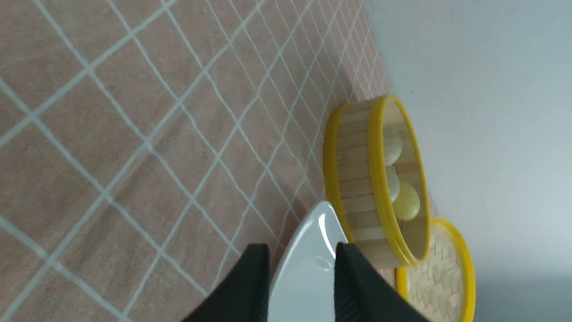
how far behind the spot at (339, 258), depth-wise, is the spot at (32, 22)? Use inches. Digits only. 2.6
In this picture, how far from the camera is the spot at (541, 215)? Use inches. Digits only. 34.9
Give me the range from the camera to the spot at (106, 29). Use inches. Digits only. 8.2
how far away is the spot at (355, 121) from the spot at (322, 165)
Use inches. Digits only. 2.5
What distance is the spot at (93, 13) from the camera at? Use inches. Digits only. 8.0
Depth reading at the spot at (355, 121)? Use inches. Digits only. 18.0
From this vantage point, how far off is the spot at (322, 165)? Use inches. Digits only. 17.6
